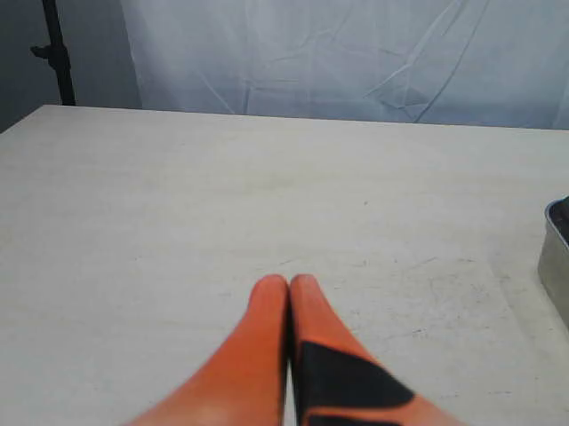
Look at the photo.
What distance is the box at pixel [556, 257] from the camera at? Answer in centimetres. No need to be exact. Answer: 35 centimetres.
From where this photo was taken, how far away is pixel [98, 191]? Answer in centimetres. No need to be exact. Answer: 49 centimetres.
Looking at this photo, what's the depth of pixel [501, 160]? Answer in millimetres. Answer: 582 millimetres.
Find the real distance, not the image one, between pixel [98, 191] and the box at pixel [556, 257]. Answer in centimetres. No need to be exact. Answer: 45 centimetres.
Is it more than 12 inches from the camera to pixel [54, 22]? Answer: Yes.
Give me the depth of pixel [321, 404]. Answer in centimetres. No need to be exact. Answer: 6 centimetres.
